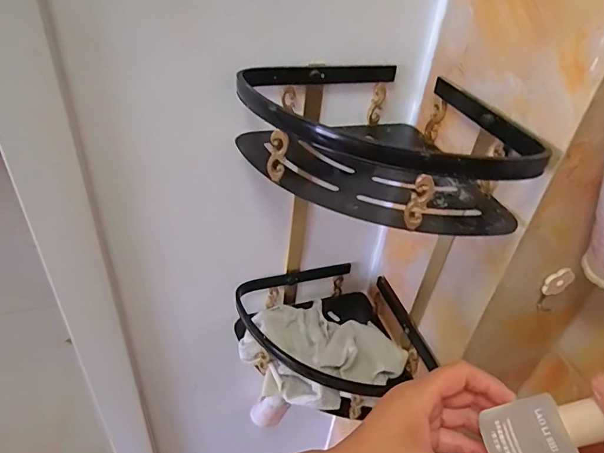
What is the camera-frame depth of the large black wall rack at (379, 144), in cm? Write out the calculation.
Opposite edges: (236, 76), (550, 158)
True span across the view: about 32.3 cm
Apparent span = sqrt((550 - 236)^2 + (158 - 76)^2) = 325 px
Focal length: about 440 px
Distance from the camera = focal length * true span / apparent span = 440 * 32.3 / 325 = 43.7 cm
